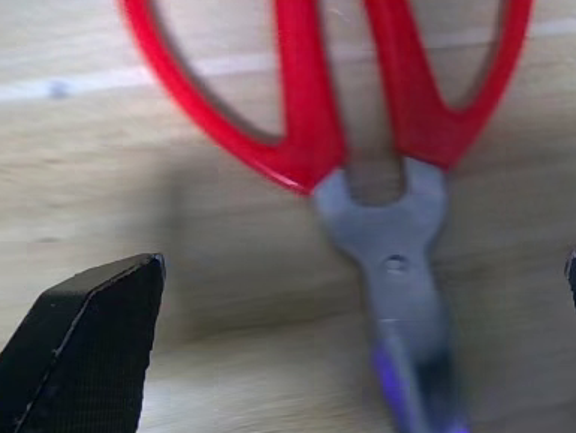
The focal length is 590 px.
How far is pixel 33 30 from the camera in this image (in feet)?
0.424

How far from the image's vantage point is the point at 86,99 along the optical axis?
0.419 feet

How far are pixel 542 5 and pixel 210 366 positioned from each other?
0.353ft

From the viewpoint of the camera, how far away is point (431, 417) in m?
0.108

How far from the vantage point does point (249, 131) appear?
0.125 m

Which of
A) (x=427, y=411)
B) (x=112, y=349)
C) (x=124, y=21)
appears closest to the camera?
(x=112, y=349)

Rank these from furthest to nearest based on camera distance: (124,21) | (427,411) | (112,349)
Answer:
(124,21), (427,411), (112,349)

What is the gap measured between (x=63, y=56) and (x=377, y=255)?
7.9 cm

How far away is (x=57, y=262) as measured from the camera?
0.122 meters

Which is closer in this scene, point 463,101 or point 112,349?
point 112,349

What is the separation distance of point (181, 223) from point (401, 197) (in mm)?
46

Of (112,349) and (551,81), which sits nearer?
(112,349)

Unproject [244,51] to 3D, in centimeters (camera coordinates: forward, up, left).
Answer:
(12.8, 3.5, 0.9)

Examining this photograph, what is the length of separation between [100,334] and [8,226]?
0.198 feet

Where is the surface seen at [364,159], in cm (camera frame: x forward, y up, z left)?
(12.3, 1.2, -1.6)

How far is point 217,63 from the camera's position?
0.417 ft

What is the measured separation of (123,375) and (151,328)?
1.5cm

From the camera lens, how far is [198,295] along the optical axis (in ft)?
0.394

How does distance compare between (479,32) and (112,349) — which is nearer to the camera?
(112,349)

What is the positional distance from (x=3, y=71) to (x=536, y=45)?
0.381 feet

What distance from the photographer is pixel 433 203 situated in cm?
11.7

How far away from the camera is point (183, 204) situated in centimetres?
12.4

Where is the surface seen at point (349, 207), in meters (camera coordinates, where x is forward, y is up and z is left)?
(0.116, 0.002, -0.012)
